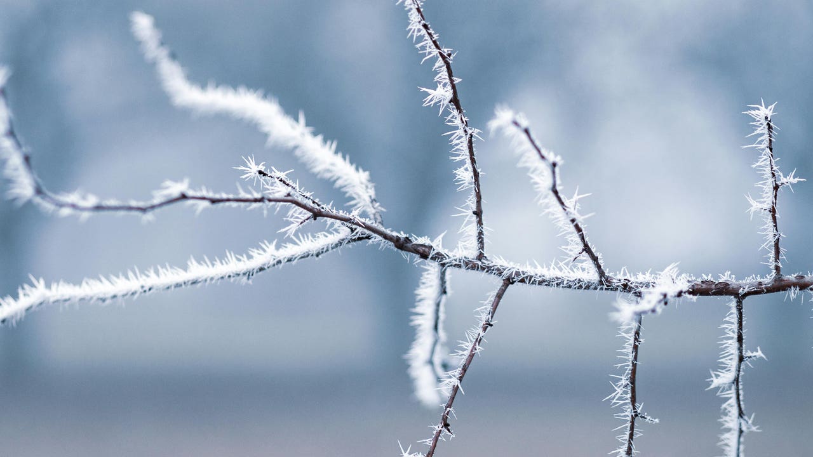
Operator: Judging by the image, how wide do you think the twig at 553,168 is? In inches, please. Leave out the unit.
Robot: 0.2
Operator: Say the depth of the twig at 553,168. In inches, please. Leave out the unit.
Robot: 6.6
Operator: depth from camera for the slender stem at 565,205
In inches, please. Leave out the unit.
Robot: 7.0
